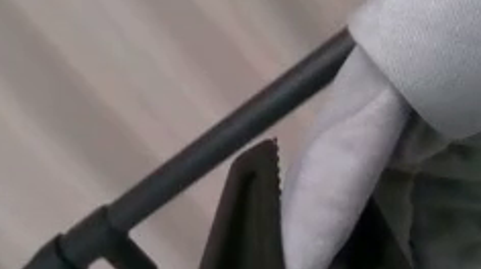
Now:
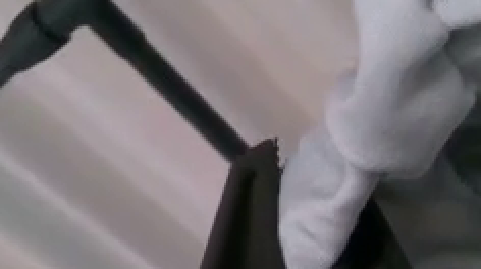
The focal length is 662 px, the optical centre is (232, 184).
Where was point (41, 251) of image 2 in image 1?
out of view
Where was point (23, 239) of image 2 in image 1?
out of view
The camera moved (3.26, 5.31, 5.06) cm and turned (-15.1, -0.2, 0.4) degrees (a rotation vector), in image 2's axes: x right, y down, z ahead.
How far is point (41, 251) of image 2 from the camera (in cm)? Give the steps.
Match in image 1: out of view, so can't triangulate
Estimated depth ≈ 136.3 cm
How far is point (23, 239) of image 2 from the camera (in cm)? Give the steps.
Match in image 1: out of view, so can't triangulate
Estimated depth ≈ 134.3 cm
